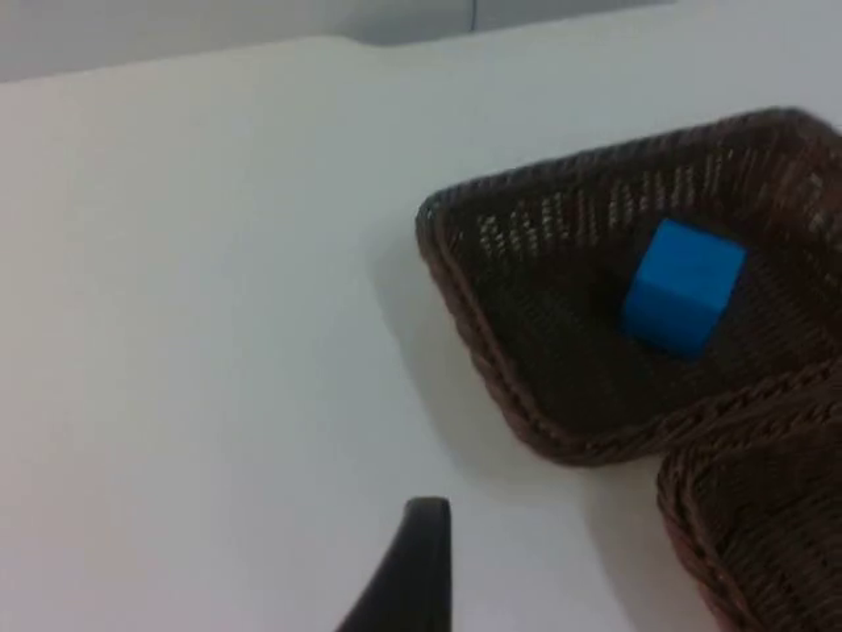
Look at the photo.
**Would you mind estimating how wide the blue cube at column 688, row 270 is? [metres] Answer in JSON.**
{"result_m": 0.049}

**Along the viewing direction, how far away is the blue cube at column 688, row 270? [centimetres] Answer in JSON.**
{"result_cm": 44.2}

